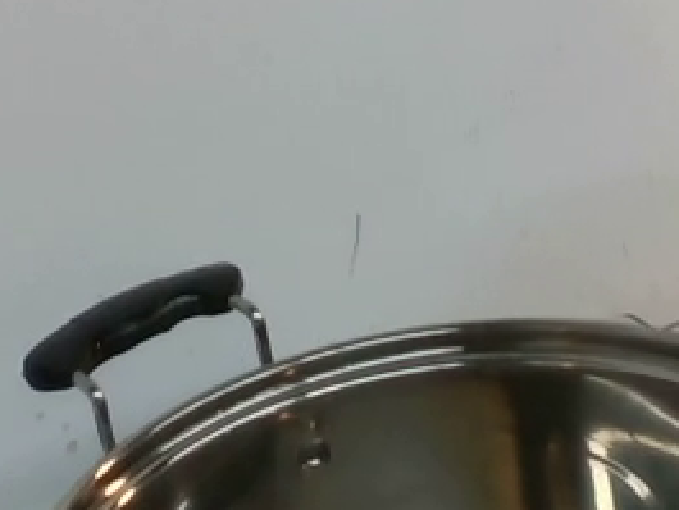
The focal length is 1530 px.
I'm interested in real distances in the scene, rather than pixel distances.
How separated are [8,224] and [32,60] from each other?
0.218 ft

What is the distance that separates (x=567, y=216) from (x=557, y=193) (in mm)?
14

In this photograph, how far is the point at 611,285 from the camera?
0.766m

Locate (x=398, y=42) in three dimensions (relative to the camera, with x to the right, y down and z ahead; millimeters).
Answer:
(25, -91, 674)

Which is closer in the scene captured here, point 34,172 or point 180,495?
point 180,495

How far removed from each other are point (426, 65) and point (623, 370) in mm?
239

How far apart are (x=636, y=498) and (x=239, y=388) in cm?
13.3

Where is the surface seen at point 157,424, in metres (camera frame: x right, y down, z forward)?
(-0.057, 0.053, 0.477)

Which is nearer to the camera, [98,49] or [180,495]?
[180,495]

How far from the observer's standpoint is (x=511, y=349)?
0.499 metres

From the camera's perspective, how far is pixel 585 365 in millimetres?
490

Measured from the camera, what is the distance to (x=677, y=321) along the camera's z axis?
72.9 cm

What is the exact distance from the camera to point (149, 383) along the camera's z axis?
0.675 m

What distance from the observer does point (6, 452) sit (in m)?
0.650

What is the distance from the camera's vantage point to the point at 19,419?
25.52 inches

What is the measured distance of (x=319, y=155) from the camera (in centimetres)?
67.5

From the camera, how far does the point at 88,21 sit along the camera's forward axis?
0.605 metres

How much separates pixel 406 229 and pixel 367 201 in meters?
0.026

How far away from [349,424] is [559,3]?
274mm

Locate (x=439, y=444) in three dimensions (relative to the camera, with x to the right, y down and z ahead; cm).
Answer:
(3.4, 6.4, 51.2)
